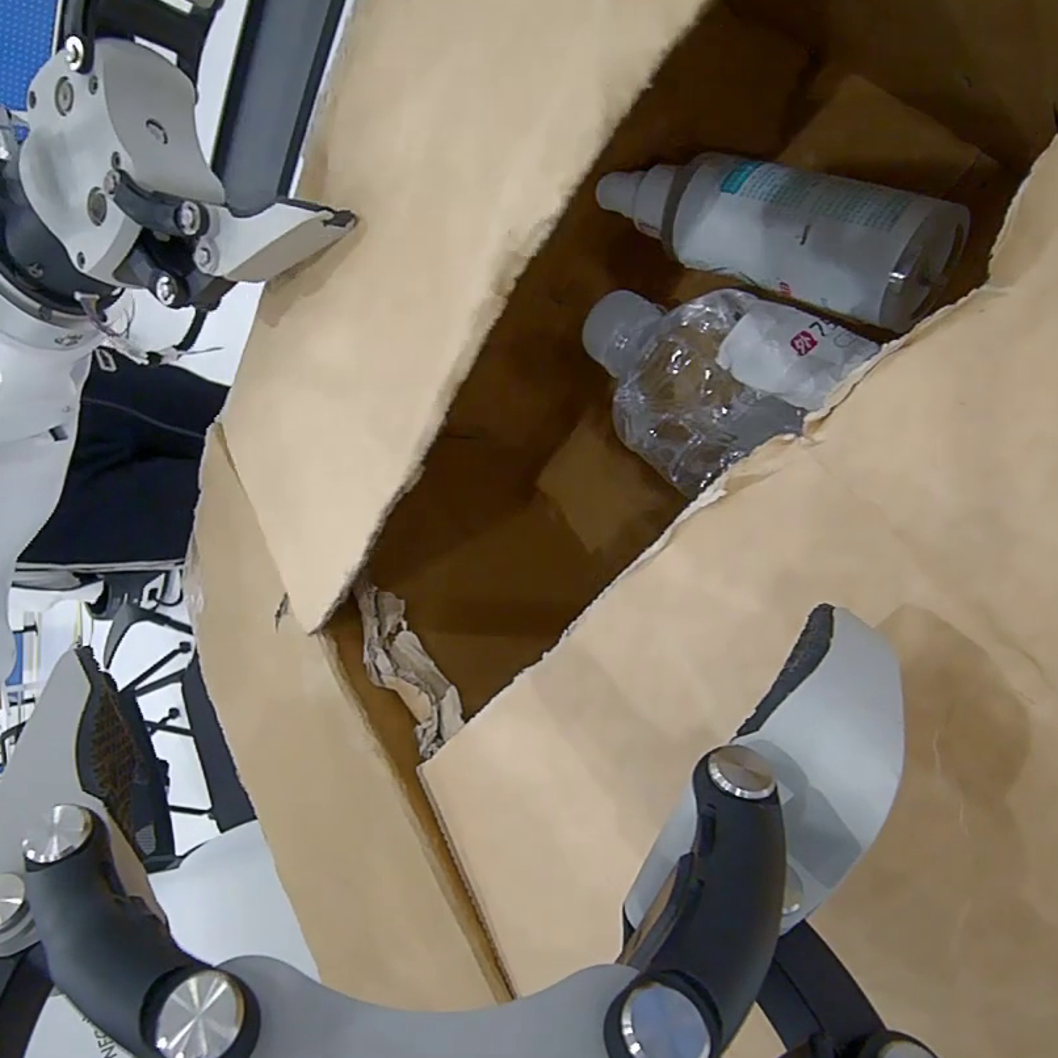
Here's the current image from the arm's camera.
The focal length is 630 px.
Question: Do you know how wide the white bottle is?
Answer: about 4.0 centimeters

